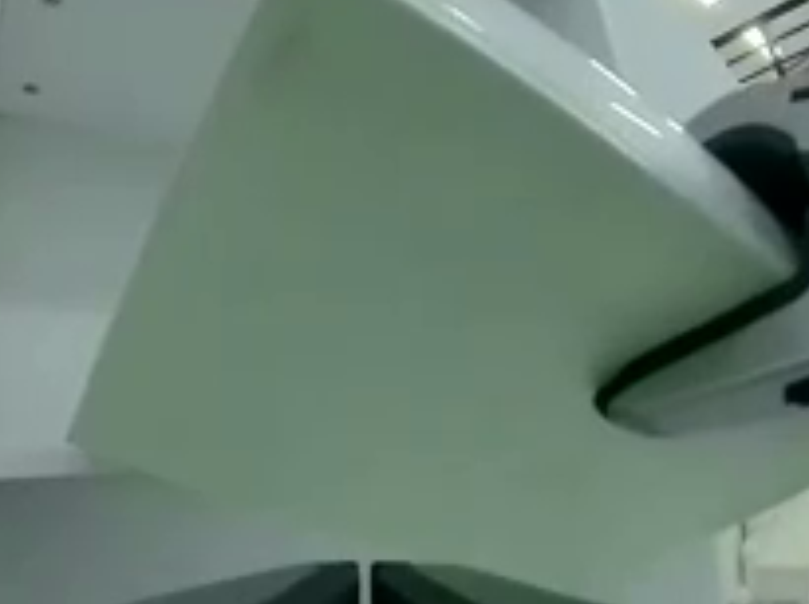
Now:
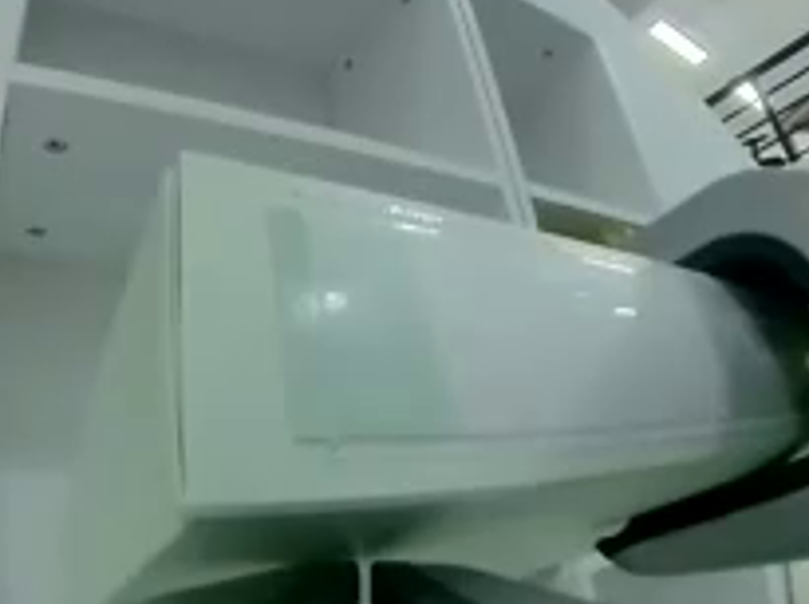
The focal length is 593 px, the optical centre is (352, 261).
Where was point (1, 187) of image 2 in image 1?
[1, 41]
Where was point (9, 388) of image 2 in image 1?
[1, 233]
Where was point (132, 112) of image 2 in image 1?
out of view
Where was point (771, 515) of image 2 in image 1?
moved
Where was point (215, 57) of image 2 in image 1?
out of view
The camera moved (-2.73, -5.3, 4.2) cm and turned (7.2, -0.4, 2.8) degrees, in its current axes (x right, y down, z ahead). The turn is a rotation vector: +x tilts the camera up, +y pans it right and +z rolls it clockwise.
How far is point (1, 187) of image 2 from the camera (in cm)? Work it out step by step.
In image 1: (1, 41)
Lens distortion: too large to triangulate
Estimated depth ≈ 39.4 cm
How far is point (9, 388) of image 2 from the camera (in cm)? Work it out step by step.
In image 1: (1, 233)
Lens distortion: too large to triangulate
Estimated depth ≈ 44.6 cm
